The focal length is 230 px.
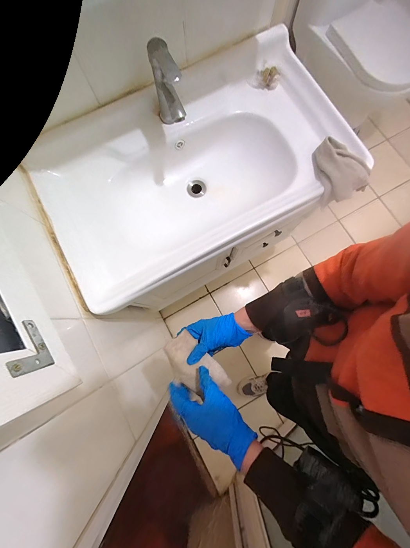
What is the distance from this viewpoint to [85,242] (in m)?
0.600

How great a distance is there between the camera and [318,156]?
24.61 inches

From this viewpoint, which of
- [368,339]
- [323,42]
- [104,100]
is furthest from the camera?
[323,42]

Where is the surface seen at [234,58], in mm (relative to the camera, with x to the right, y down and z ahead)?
(80, -586, 624)

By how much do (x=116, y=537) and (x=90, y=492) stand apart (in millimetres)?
1701

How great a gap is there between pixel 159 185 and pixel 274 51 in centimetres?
46.8

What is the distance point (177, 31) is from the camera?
0.532 meters

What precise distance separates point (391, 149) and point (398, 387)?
202.8cm

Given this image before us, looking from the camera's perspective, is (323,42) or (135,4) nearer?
(135,4)

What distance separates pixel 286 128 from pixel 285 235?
0.468 m

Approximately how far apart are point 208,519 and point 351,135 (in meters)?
1.618

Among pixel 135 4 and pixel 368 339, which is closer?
pixel 368 339

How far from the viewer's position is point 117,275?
59.8 centimetres

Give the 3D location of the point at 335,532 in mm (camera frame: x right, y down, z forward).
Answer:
(150, 296, 262)

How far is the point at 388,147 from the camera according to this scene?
160.3cm

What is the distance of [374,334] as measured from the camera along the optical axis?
0.246 m

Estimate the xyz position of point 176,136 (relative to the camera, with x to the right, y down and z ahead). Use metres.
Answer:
(-0.082, -0.397, 0.660)

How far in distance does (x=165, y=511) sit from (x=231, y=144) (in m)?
1.902

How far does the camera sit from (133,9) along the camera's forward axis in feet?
1.576

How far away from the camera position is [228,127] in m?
0.665

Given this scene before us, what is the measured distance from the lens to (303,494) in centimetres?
29.1

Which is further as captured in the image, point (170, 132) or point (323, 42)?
point (323, 42)

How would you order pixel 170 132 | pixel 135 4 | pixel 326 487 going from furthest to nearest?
pixel 170 132
pixel 135 4
pixel 326 487
